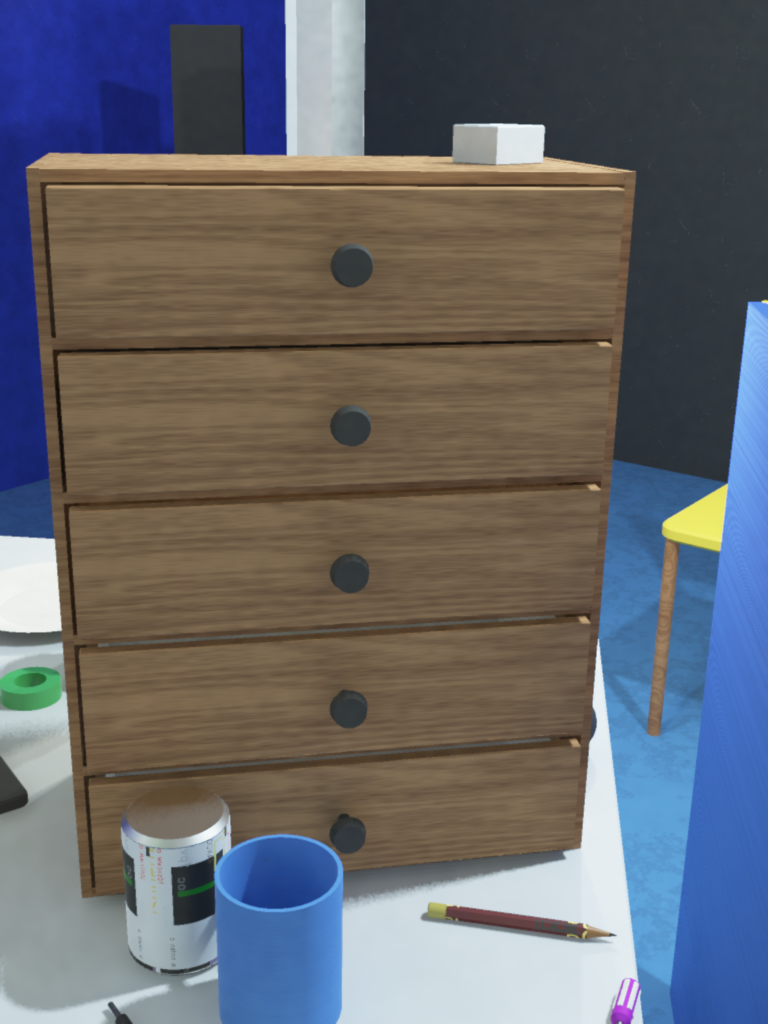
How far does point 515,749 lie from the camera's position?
3.058 ft

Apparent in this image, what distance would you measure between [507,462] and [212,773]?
0.315 metres

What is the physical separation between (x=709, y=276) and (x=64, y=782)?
11.234 feet

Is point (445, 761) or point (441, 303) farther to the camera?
point (445, 761)

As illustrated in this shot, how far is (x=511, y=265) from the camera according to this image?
0.806m

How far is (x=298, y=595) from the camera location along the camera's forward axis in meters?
0.854

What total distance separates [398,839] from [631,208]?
500 mm

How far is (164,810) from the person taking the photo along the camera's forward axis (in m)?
0.832

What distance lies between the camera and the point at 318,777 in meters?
0.905

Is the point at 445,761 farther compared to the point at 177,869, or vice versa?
the point at 445,761

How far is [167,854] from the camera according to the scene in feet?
2.620

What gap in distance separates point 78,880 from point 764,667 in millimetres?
715

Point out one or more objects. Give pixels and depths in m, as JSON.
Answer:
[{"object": "pencil", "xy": [515, 921], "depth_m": 0.884}]

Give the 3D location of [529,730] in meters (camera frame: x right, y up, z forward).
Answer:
(0.112, -0.168, 0.926)

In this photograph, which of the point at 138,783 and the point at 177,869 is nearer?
the point at 177,869

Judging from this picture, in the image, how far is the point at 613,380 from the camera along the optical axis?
858mm

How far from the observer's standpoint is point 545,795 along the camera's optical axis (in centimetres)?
94.8

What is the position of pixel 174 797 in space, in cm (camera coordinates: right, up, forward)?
(-14.7, -20.0, 84.7)
